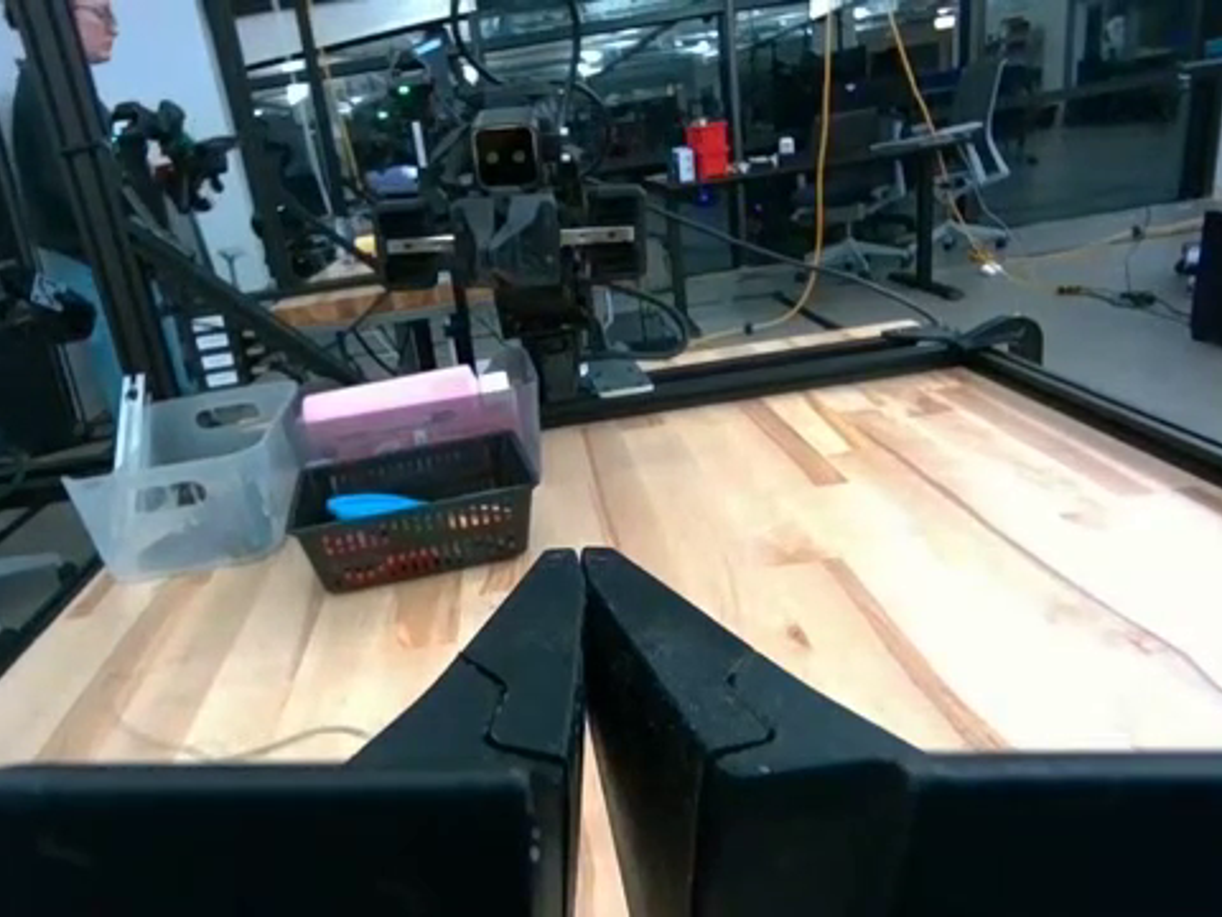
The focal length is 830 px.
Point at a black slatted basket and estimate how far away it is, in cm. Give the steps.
Pixel: (398, 536)
Endpoints: (294, 536), (529, 491)
Apparent span = sqrt((529 - 294)^2 + (536 - 491)^2) = 239 px
Physical span: about 14.4 cm
Distance = focal length * physical span / apparent span = 830 * 14.4 / 239 = 50.0 cm
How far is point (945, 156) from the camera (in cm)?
421.7
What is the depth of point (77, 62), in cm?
66.1
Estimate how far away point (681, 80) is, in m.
4.125
